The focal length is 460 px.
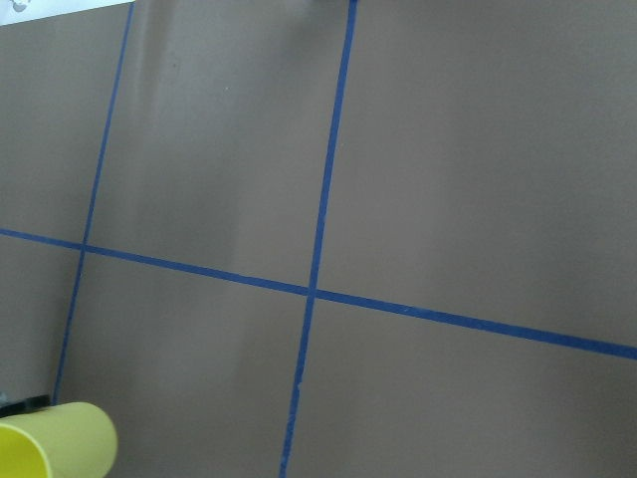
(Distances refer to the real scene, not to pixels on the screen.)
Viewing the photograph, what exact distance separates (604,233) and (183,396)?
1.644 ft

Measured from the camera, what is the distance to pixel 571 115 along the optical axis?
42.2cm

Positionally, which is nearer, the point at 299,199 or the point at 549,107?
the point at 549,107

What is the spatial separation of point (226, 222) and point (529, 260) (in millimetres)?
354

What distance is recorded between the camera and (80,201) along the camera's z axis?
727 mm

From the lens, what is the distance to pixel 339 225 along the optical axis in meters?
0.51

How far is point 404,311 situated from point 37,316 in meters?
0.61

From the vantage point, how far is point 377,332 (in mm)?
477

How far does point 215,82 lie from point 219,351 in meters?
0.36

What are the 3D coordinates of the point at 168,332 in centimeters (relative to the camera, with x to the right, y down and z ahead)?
(-19.8, 12.5, 60.6)

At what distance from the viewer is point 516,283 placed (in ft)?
1.39

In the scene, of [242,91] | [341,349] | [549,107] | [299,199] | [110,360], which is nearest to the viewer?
[549,107]

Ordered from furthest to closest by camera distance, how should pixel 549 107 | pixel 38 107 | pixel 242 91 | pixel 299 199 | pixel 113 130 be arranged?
1. pixel 38 107
2. pixel 113 130
3. pixel 242 91
4. pixel 299 199
5. pixel 549 107

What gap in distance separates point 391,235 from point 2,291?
700mm

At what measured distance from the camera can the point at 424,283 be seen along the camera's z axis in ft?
1.52

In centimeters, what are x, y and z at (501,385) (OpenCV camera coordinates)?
(16.6, 13.5, 41.7)

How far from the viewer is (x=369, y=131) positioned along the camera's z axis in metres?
0.51

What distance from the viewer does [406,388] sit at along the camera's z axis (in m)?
0.46

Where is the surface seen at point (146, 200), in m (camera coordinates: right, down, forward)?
(-0.246, -0.053, 0.658)

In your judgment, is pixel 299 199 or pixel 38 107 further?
pixel 38 107

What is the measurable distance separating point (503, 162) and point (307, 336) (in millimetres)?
273

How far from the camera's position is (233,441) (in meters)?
0.54
